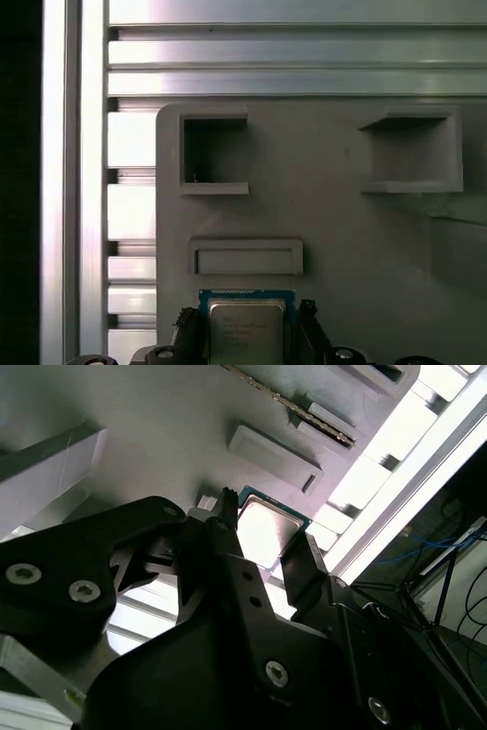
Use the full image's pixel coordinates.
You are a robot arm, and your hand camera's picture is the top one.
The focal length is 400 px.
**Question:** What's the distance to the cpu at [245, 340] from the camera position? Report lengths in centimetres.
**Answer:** 15.3 cm

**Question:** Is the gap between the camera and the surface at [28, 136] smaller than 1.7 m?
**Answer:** yes

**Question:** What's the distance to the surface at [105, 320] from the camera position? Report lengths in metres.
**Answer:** 0.217 m

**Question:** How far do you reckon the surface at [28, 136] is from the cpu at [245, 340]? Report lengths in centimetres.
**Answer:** 109.6 cm

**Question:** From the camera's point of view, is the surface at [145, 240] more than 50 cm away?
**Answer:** no

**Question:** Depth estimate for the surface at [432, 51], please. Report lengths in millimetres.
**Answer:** 222 mm

